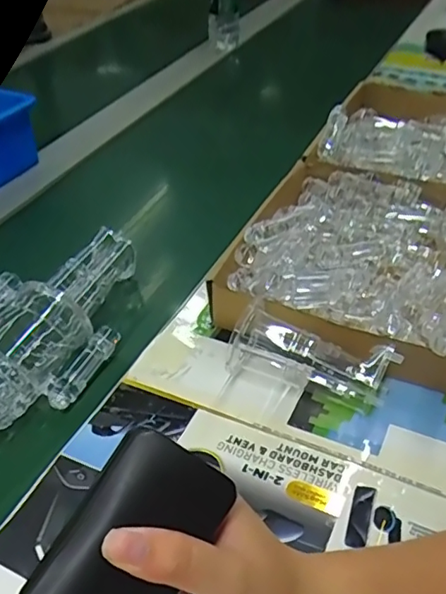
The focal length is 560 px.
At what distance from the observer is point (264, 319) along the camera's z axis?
1.612ft

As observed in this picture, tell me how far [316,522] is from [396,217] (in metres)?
0.360

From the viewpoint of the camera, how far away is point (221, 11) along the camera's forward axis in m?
1.249

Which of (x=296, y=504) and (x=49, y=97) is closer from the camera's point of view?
(x=296, y=504)

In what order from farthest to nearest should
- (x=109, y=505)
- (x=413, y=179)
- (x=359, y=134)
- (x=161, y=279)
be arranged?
(x=161, y=279) → (x=359, y=134) → (x=413, y=179) → (x=109, y=505)

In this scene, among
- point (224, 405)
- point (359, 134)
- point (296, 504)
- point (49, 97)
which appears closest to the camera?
point (296, 504)

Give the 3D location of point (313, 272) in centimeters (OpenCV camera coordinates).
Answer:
(9.2, -2.3, 57.4)

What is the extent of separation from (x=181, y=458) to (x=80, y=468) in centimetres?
23.4

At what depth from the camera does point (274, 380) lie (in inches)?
19.08

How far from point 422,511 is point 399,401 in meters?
0.103

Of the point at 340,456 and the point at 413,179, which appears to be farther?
the point at 413,179

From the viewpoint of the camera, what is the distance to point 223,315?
0.537m

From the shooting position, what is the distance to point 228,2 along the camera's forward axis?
1227 millimetres

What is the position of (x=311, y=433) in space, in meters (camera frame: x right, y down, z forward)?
(0.073, 0.113, 0.449)

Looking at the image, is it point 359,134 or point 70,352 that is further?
point 359,134

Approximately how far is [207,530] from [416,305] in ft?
1.155

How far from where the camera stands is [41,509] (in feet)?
1.309

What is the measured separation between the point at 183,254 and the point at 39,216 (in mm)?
923

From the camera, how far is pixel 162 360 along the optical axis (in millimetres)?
518

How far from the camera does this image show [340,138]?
74.7cm

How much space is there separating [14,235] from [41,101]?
64.1 centimetres

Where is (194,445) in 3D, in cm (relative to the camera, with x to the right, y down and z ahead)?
(-2.3, 12.2, 44.4)

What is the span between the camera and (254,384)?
489mm
